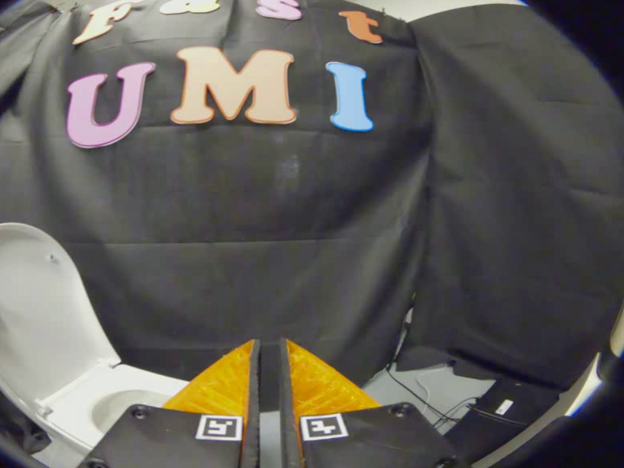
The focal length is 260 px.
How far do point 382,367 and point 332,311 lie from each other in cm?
44.4

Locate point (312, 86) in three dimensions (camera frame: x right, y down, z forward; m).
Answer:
(0.020, -0.513, 0.689)

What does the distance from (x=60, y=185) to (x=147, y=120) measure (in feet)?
1.120

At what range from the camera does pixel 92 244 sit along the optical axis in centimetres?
55.0

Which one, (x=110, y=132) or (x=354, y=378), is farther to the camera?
(x=354, y=378)

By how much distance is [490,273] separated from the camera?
78.4 centimetres

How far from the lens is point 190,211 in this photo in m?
0.646

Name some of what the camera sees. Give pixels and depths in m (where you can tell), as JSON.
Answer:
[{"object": "white toilet", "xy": [109, 408], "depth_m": 0.277}, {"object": "black box", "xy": [508, 408]}]

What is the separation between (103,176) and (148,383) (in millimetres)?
620

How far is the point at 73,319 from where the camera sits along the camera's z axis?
1.240 ft

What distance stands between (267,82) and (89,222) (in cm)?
67.8

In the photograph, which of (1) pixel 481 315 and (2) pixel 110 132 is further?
(1) pixel 481 315

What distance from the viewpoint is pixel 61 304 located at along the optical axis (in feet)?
1.178

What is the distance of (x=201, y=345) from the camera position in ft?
2.262

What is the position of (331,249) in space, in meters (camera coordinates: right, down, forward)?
(0.061, 0.055, 0.813)

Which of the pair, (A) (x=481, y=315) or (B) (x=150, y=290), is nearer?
(B) (x=150, y=290)

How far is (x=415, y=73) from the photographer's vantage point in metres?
0.846

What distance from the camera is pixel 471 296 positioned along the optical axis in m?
0.826
